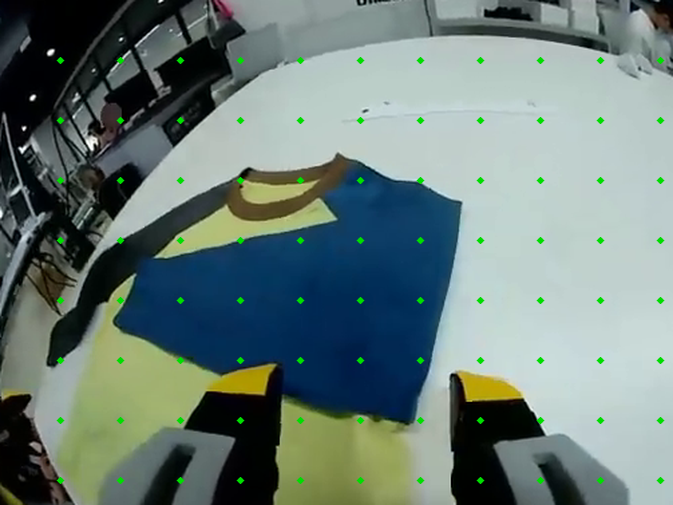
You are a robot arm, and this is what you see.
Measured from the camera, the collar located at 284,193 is 264 millimeters away.
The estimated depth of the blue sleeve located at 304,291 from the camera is 183 millimeters.
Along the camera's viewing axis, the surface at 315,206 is 234 millimeters out.
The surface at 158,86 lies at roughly 2615 millimeters from the camera.
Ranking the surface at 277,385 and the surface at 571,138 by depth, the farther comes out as the surface at 571,138.
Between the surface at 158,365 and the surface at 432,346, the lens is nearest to the surface at 432,346.
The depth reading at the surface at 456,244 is 170 millimeters.
